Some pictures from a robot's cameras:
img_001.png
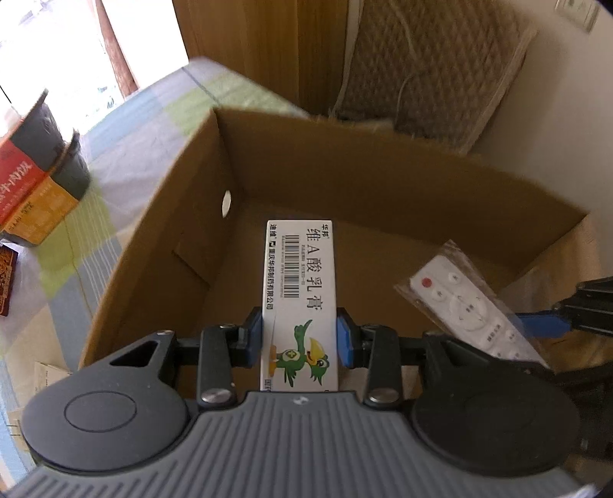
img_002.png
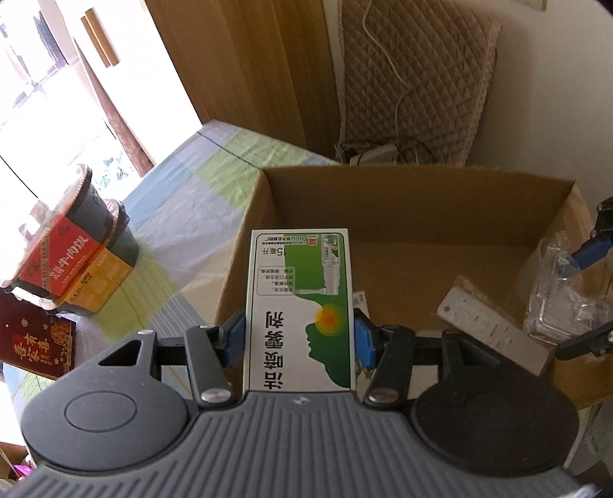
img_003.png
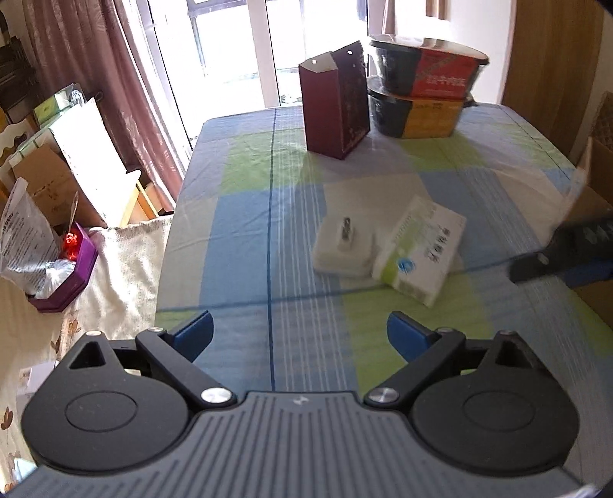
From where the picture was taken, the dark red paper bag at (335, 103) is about 0.350 meters away.
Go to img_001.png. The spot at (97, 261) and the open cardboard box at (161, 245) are 0.183 meters apart.
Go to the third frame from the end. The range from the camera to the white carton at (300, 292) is 0.142 meters.
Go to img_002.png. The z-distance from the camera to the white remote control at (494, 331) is 0.240 meters.
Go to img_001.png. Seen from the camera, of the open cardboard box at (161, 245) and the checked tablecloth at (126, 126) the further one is the checked tablecloth.
